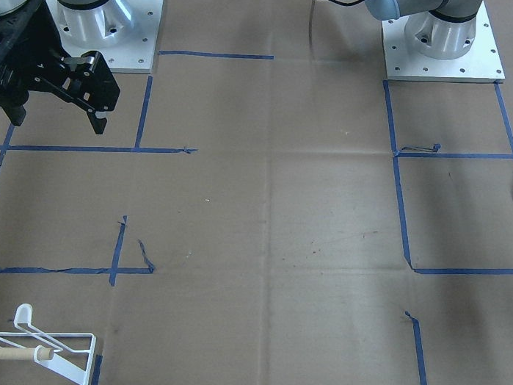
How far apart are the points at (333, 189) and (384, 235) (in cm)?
12.5
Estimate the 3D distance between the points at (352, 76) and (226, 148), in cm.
31.7
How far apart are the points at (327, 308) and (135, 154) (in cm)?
45.6
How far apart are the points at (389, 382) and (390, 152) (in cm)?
42.5
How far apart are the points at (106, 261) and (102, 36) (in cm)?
49.5
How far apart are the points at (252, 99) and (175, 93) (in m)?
0.158
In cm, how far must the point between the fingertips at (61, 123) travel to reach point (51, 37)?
13.6
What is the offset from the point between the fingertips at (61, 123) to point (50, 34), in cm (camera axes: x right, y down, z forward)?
4.6, -6.3, -11.5
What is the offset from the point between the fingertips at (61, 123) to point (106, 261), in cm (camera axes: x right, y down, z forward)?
-5.6, 19.2, 27.1
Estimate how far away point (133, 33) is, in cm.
108.8
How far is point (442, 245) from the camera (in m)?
0.898
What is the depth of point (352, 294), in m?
0.839
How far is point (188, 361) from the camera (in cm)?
77.6
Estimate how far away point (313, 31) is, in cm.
113.5
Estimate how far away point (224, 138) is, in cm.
98.4
